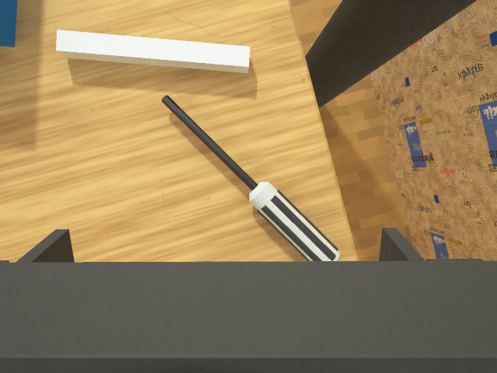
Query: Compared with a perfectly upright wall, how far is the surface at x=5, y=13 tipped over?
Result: About 0°.
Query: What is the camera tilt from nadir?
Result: About 4°.
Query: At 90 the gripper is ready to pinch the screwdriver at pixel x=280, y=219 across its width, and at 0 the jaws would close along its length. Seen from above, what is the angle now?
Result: About 45°.
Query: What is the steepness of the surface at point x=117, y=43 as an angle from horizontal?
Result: About 0°.
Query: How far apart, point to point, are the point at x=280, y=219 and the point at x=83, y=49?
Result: About 138mm.
